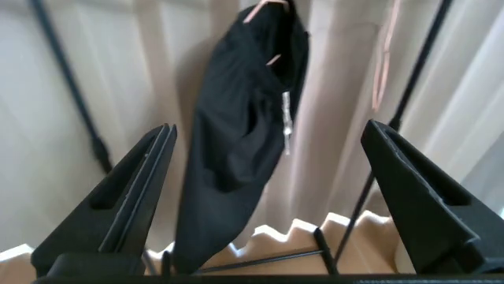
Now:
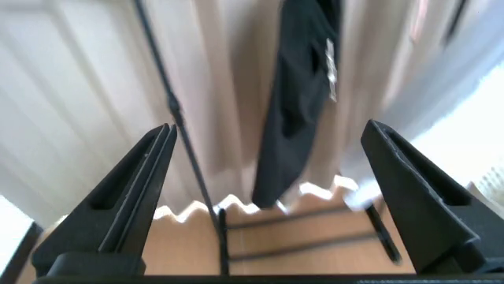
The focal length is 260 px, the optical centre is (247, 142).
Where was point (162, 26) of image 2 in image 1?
[97, 57]
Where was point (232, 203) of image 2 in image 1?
hidden
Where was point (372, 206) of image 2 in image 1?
[327, 251]
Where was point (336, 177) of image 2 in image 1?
[295, 220]
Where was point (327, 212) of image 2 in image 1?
[282, 257]
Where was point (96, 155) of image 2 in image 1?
[14, 191]
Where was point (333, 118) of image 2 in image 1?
[289, 163]
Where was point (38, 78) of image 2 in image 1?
out of view
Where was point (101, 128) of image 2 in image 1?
[21, 163]
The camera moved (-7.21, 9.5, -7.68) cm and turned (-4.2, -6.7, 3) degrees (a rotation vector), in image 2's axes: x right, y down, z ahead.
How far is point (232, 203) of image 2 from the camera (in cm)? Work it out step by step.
Same point in image 1: hidden, so can't triangulate
Depth by eye: about 147.7 cm
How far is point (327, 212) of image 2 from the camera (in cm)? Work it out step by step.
Same point in image 1: (282, 257)
Lens distortion: small
With the camera's turn undone = (282, 257) rotated by (4.2, 6.7, -3) degrees = (318, 235)
Shift in y = 235 - 212 = 23 px
Pixels from centre = 235 - 142 = 93 px
Depth = (focal length * move down - pixels from centre * move ahead) / shift = (260 * 9.5 - 93 * (-7.68)) / 23 = (2470 - (-714.24)) / 23 = 3184.24 / 23 = 138.4 cm
